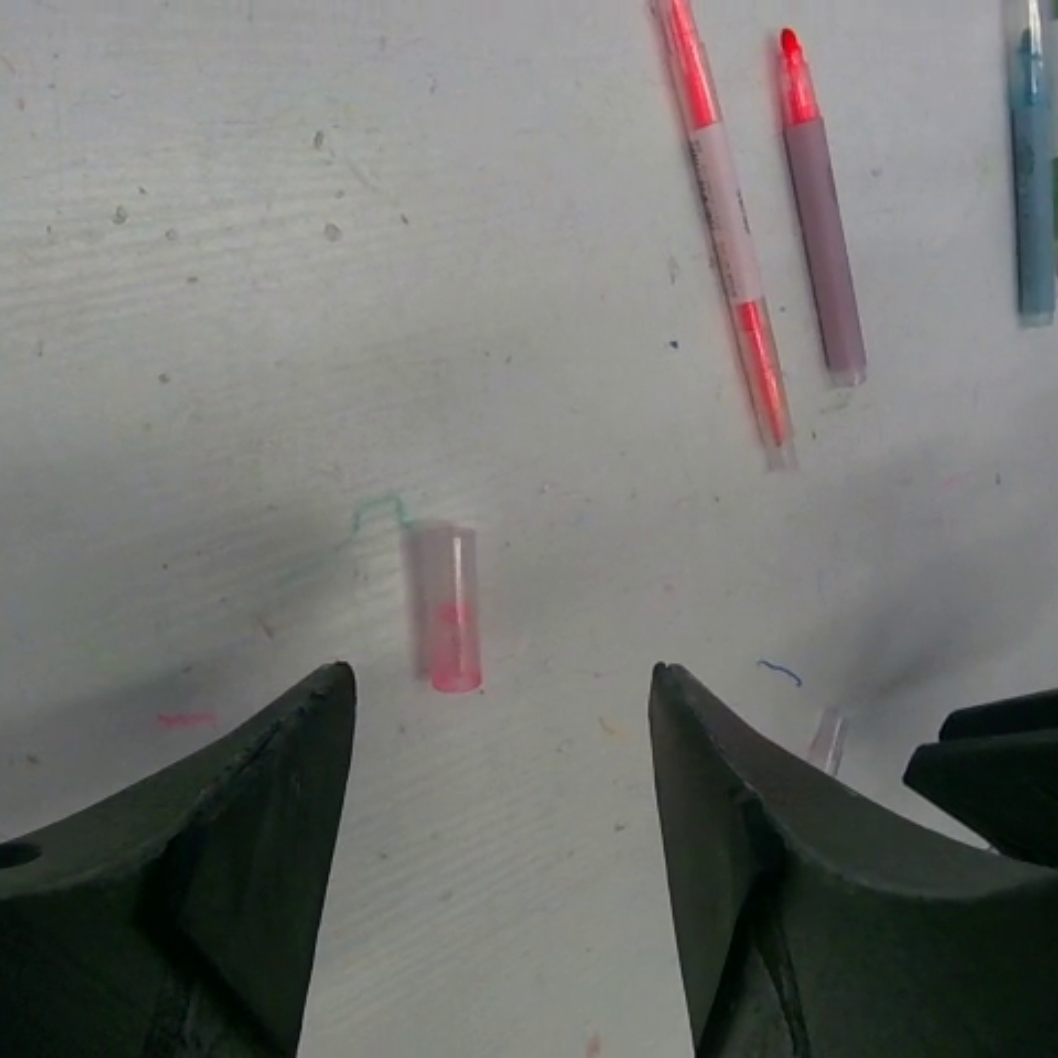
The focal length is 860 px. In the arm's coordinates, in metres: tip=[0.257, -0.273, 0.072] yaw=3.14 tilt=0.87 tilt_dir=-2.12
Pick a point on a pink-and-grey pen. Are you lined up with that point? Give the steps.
Pink-and-grey pen: at (807, 144)
Spot straight below the gripper: (373, 611)
Offset right in the image ≈ 0.132 m
Offset up in the image ≈ 0.126 m
Image right, in the arm's axes = (cos(yaw), sin(yaw)) = (cos(3.14), sin(3.14)) = (-1.000, 0.002)
Image up, in the arm's axes = (-sin(yaw), cos(yaw)) = (-0.002, -1.000)
Move = offset right × image right + offset up × image up = 0.132 × (-1.000, 0.002) + 0.126 × (-0.002, -1.000) = (-0.132, -0.126) m
Goal = tip + move = (0.257, -0.273) + (-0.132, -0.126) = (0.125, -0.399) m
Distance to move = √((-0.132)² + (-0.126)²) = 0.182 m
Lined up (within 0.02 m)? 0.182 ≥ 0.02, so no
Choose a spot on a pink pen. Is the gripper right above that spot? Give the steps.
Pink pen: at (724, 208)
Spot straight below the gripper: (373, 611)
Offset right in the image ≈ 0.100 m
Offset up in the image ≈ 0.103 m
Image right, in the arm's axes = (cos(yaw), sin(yaw)) = (cos(3.14), sin(3.14)) = (-1.000, 0.002)
Image up, in the arm's axes = (-sin(yaw), cos(yaw)) = (-0.002, -1.000)
Move = offset right × image right + offset up × image up = 0.100 × (-1.000, 0.002) + 0.103 × (-0.002, -1.000) = (-0.100, -0.103) m
Goal = tip + move = (0.257, -0.273) + (-0.100, -0.103) = (0.157, -0.376) m
Distance to move = √((-0.100)² + (-0.103)²) = 0.144 m
Lined up (within 0.02 m)? 0.144 ≥ 0.02, so no
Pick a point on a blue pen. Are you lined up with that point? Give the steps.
Blue pen: at (1032, 126)
Spot straight below the gripper: (373, 611)
Offset right in the image ≈ 0.254 m
Offset up in the image ≈ 0.154 m
Image right, in the arm's axes = (cos(yaw), sin(yaw)) = (cos(3.14), sin(3.14)) = (-1.000, 0.002)
Image up, in the arm's axes = (-sin(yaw), cos(yaw)) = (-0.002, -1.000)
Move = offset right × image right + offset up × image up = 0.254 × (-1.000, 0.002) + 0.154 × (-0.002, -1.000) = (-0.254, -0.153) m
Goal = tip + move = (0.257, -0.273) + (-0.254, -0.153) = (0.003, -0.426) m
Distance to move = √((-0.254)² + (-0.153)²) = 0.297 m
Lined up (within 0.02 m)? 0.297 ≥ 0.02, so no
